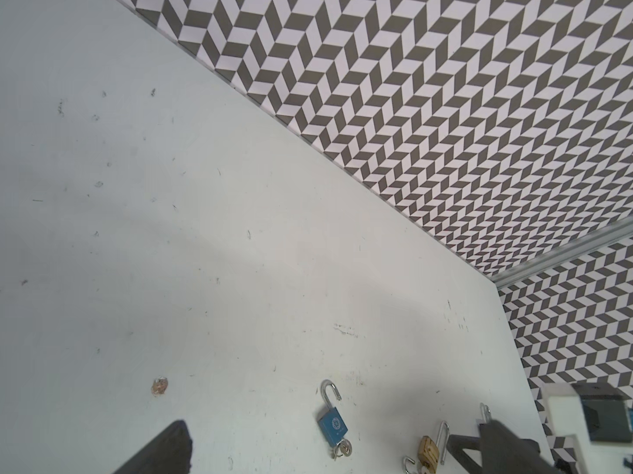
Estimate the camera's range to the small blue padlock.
28.5 cm
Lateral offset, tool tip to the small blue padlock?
0.2 cm to the right
